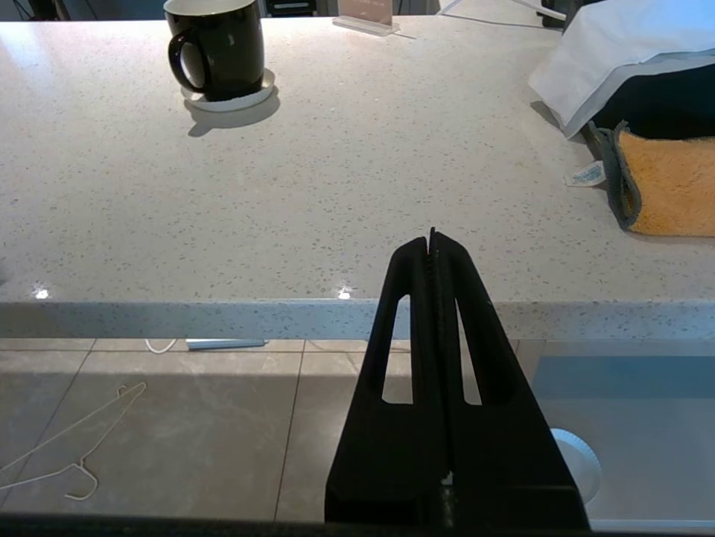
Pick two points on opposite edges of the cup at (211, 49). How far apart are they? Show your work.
Actual span ≈ 8.8 cm
Endpoints: (168, 51), (263, 47)
Span in the image = √((263 - 168)² + (51 - 47)²) = 95 px
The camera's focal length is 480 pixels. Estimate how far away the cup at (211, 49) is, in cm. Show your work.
Depth = focal length × actual span / span in the image = 480 × 8.8 / 95 = 44.5 cm
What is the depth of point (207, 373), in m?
1.220
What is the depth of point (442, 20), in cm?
63.0
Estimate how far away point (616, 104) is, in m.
0.401
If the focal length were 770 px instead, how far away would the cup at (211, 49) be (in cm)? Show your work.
Depth = focal length × actual span / span in the image = 770 × 8.8 / 95 = 71.3 cm
